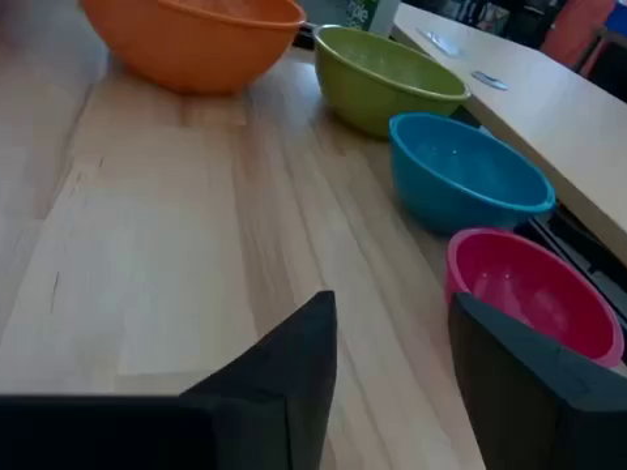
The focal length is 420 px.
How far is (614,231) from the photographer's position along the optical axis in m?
0.403

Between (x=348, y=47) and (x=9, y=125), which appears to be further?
(x=348, y=47)

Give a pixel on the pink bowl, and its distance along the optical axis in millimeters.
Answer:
[532, 290], 286 millimeters

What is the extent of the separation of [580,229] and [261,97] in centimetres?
38.5

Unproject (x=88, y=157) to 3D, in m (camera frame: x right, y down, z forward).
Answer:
(-0.157, -0.055, 0.310)

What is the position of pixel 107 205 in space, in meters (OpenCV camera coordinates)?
(-0.128, -0.018, 0.277)

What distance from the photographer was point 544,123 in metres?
0.609

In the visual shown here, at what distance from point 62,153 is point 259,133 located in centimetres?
16.7

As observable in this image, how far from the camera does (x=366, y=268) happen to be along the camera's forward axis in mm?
297

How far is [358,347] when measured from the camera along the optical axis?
24.0 cm

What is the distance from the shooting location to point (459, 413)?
0.223 meters

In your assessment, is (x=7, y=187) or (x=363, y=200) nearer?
(x=7, y=187)

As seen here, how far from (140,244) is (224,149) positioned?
140 mm

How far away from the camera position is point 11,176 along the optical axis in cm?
27.4

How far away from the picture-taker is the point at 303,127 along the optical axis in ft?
1.483

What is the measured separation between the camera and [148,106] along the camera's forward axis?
0.393m

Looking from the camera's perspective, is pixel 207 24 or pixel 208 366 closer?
pixel 208 366

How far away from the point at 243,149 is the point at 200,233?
125 mm
